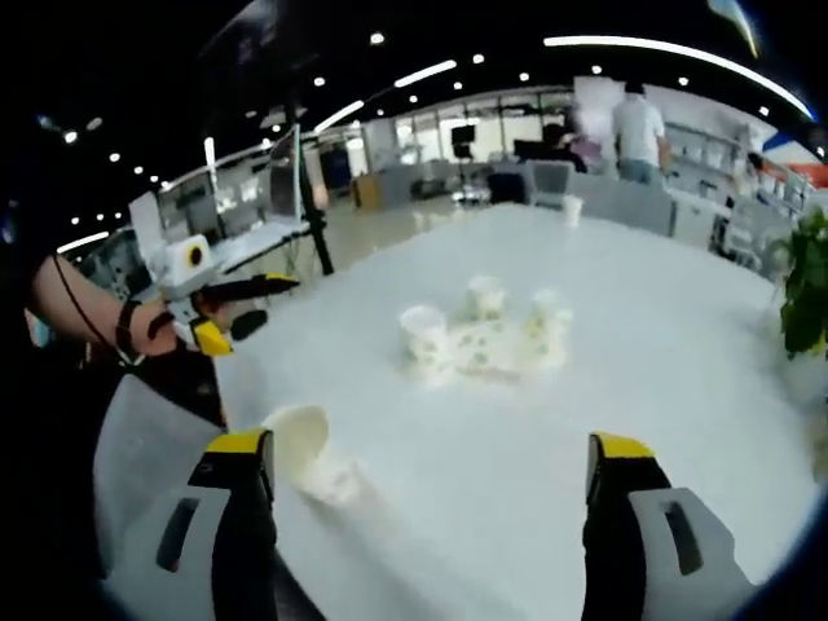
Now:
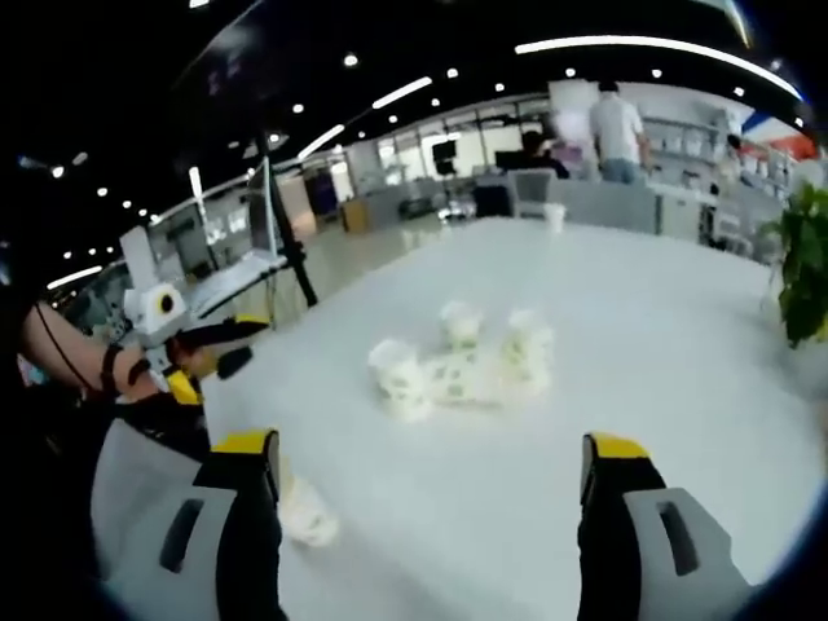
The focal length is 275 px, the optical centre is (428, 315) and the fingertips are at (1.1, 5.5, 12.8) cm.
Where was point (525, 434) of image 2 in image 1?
[542, 405]
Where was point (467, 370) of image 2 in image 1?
[492, 339]
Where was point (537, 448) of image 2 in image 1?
[553, 420]
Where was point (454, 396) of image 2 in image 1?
[478, 363]
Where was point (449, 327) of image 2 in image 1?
[476, 299]
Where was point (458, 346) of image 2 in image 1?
[483, 317]
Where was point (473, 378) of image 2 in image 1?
[497, 348]
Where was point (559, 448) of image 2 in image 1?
[571, 424]
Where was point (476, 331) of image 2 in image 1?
[501, 305]
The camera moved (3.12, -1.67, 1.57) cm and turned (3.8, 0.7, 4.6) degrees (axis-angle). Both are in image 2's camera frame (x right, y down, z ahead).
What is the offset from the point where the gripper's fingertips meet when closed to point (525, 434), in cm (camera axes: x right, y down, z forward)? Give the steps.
Same point in image 1: (542, 405)
Lens distortion: too large to triangulate
Depth by eye ≈ 25.7 cm
Right of the camera ≈ 10.2 cm
Down from the camera ≈ 12.5 cm
Offset = (right, down, depth) - fingertips = (10.2, 12.5, 25.7) - (1.1, 5.5, 12.8) = (9.1, 7.0, 12.9) cm
Between the fingers? no
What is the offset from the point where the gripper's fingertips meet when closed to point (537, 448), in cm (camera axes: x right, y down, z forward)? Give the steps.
Same point in image 1: (553, 420)
Lens distortion: too large to triangulate
Depth by eye ≈ 23.8 cm
Right of the camera ≈ 11.0 cm
Down from the camera ≈ 13.4 cm
Offset = (right, down, depth) - fingertips = (11.0, 13.4, 23.8) - (1.1, 5.5, 12.8) = (9.9, 7.9, 11.0) cm
Between the fingers? no
